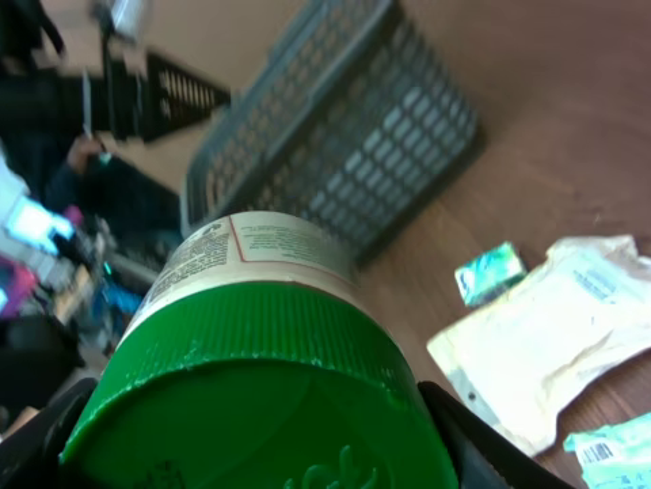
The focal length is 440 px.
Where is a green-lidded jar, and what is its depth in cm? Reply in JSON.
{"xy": [257, 394], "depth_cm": 6.3}
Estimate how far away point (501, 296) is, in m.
0.480
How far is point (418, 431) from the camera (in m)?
0.066
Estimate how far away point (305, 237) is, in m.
0.108
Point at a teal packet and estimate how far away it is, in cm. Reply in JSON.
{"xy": [486, 277], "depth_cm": 50.6}
